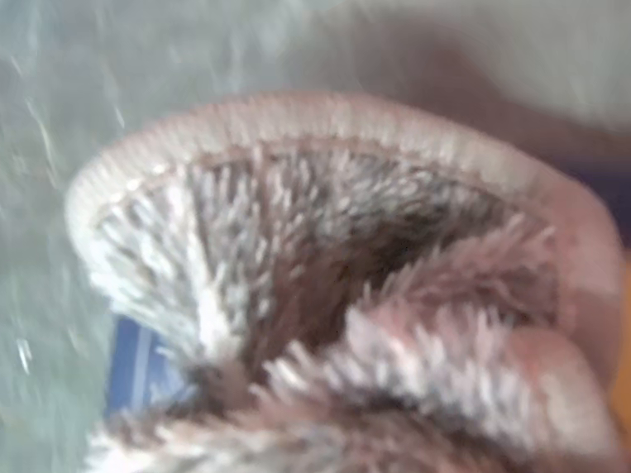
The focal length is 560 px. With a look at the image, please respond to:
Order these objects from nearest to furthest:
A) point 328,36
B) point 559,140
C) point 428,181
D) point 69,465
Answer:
point 428,181 → point 559,140 → point 328,36 → point 69,465

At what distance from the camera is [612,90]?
0.099 metres

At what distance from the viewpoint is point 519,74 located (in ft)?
0.351

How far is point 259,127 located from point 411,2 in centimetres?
5.9

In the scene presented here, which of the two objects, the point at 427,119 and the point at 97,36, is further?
the point at 97,36

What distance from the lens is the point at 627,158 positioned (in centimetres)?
9.7

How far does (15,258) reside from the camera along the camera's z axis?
0.165 meters

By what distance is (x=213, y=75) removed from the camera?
140 mm

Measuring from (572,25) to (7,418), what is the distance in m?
0.167

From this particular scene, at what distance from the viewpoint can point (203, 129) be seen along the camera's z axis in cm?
7.9

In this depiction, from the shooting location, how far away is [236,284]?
78 mm

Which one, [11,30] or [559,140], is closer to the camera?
[559,140]

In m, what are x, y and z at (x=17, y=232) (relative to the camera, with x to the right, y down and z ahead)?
(-0.082, 0.000, 0.166)

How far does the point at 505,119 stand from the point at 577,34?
0.019 m

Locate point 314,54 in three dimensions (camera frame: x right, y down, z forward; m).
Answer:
(0.001, -0.038, 0.128)

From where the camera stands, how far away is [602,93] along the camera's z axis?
100 mm
